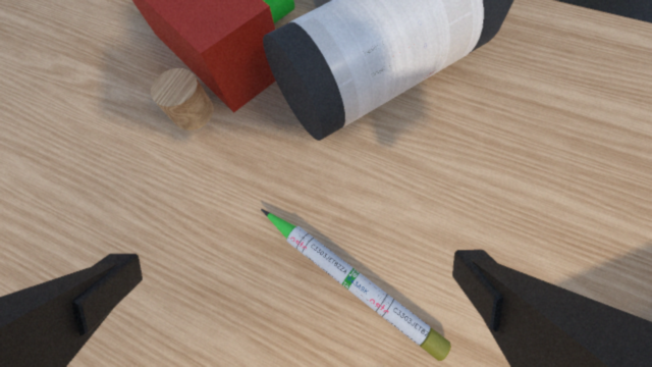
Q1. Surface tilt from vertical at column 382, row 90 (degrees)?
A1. 8

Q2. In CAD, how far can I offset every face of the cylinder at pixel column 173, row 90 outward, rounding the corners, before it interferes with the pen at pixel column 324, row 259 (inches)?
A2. 3.0

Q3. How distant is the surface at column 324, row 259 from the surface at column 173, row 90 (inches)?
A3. 5.3

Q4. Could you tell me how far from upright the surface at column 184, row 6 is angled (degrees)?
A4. 90

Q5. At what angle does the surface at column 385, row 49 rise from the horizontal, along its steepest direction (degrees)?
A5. 45

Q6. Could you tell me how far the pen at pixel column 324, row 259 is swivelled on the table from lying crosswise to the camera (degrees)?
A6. 38

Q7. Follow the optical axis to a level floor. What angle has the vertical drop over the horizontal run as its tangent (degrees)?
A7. 68

